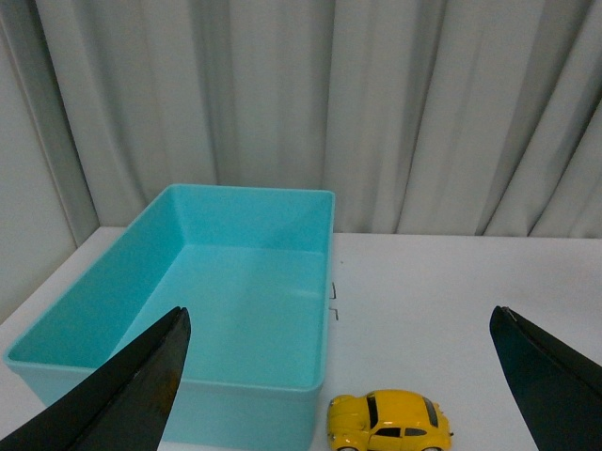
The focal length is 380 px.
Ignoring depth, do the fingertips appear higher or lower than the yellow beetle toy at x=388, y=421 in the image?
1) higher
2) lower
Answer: 1
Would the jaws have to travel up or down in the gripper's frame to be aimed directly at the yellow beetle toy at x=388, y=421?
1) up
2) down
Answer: 2
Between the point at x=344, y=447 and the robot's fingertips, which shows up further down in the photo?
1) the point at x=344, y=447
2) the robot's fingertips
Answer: 1
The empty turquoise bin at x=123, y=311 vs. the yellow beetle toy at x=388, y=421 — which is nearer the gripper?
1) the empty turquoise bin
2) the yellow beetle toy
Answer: 2
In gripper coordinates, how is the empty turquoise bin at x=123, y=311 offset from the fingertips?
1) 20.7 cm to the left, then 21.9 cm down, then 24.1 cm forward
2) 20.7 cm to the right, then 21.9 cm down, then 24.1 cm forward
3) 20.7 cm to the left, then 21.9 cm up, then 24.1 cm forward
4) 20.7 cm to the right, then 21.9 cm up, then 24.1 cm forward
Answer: 1
